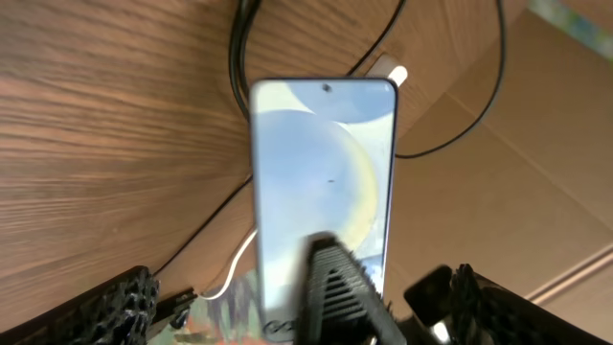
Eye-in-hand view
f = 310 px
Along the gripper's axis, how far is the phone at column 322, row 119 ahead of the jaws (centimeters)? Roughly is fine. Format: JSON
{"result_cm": 8}

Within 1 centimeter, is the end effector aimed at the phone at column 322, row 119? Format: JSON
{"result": false}

